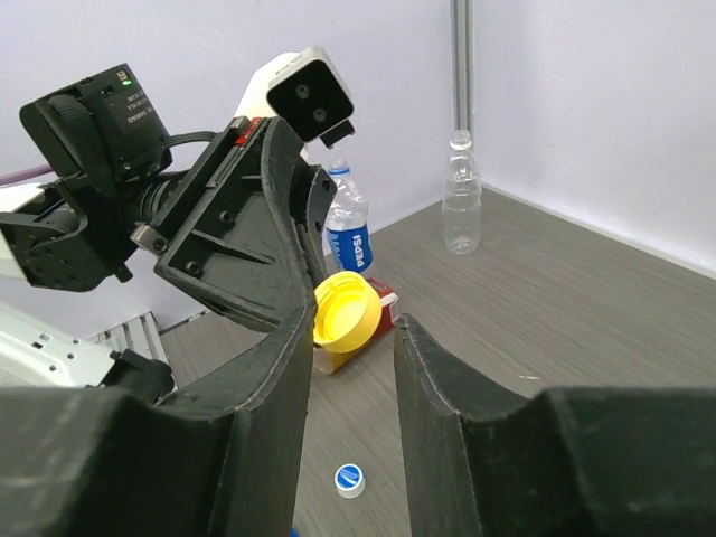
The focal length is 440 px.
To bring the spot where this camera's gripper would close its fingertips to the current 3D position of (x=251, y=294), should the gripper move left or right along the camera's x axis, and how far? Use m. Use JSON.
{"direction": "left", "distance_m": 0.043}

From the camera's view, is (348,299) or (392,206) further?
(392,206)

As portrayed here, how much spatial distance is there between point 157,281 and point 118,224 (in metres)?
0.504

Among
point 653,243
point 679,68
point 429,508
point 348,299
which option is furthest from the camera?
point 653,243

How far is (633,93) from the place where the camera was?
643 mm

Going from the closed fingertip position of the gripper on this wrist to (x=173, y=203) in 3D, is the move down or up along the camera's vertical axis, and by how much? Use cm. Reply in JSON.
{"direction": "up", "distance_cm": 5.0}

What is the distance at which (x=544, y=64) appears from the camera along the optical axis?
2.445 feet

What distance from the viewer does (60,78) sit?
0.561 meters

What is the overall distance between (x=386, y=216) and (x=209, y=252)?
75.8cm

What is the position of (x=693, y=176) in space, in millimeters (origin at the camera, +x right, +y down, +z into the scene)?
(479, -132, 623)

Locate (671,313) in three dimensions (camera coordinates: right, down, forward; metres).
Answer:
(0.416, 0.061, 0.577)

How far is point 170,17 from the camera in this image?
1.947 feet

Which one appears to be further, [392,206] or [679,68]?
[392,206]

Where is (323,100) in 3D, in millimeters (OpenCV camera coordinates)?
(-22, -101, 262)

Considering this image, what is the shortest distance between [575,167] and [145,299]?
792 mm

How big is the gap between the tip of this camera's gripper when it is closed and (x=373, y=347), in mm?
476

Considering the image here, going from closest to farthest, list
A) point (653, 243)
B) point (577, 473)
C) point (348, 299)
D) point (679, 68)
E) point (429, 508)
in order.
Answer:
point (577, 473), point (429, 508), point (348, 299), point (679, 68), point (653, 243)

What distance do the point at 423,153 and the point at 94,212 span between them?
2.476ft

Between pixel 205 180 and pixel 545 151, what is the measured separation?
2.466ft

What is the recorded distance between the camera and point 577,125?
0.741 meters

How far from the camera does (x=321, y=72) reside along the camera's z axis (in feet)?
0.819

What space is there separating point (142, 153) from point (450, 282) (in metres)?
0.529

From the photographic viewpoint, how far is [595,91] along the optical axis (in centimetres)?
69.0

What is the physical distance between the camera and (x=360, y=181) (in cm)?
87.7

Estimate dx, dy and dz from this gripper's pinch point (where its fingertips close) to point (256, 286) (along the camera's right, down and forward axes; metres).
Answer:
(-0.041, -0.010, 0.037)

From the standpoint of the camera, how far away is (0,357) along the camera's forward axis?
0.388 metres

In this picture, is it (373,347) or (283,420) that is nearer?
(283,420)
